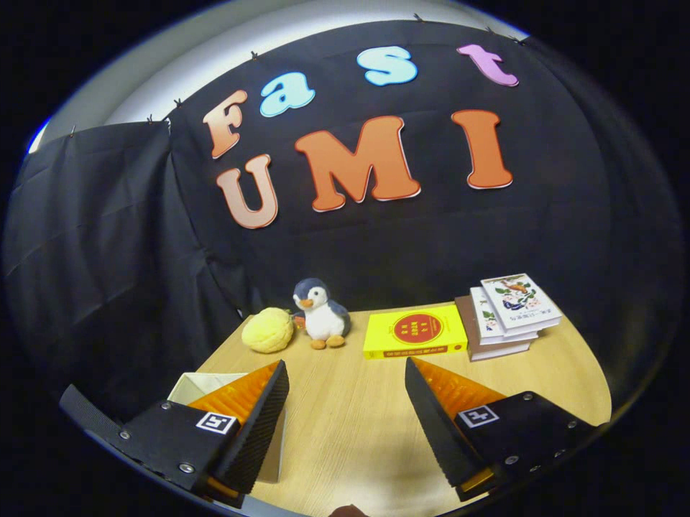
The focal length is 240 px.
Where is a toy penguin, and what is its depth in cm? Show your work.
Position in the image: (321, 314)
Opposite edges: (304, 319), (341, 305)
Size in pixels = sqrt((341 - 304)^2 + (319 - 305)^2) = 40 px
Actual size: about 11.5 cm
Depth = focal length * actual size / size in pixels = 240 * 11.5 / 40 = 69.0 cm
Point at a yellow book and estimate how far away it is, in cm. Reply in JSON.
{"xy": [415, 332], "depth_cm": 56.2}
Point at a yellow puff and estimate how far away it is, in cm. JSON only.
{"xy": [267, 330], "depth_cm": 65.1}
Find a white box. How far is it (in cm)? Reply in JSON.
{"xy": [200, 387], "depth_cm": 37.8}
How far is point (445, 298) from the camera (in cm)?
79.0
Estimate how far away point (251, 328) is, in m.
0.65
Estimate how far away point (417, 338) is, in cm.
53.8
